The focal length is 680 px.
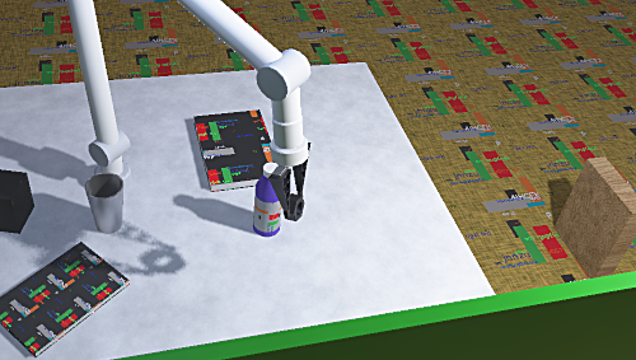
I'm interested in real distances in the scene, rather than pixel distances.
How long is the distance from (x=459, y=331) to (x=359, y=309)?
20.69 inches

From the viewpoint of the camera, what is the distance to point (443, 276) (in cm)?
133.3

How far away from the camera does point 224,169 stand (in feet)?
4.756

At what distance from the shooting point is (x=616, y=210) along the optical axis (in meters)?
2.030

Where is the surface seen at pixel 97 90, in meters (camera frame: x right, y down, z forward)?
(-0.409, -0.165, 1.238)

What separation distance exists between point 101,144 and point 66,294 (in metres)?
0.295

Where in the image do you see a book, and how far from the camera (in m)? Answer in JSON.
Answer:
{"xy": [57, 298], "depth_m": 1.187}

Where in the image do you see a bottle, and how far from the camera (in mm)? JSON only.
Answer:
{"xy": [266, 205], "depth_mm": 1293}

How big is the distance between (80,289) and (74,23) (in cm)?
46.7

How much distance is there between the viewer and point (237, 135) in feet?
5.034

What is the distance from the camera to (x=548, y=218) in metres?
2.376

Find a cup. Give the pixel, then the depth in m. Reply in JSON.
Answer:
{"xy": [107, 206], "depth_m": 1.255}

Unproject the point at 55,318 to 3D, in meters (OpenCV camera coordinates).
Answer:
(-0.446, 0.234, 1.158)

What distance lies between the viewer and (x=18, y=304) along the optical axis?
1169mm

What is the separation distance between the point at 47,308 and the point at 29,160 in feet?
1.316

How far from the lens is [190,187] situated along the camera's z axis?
1430 millimetres

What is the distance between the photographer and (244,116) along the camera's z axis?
158.7 centimetres
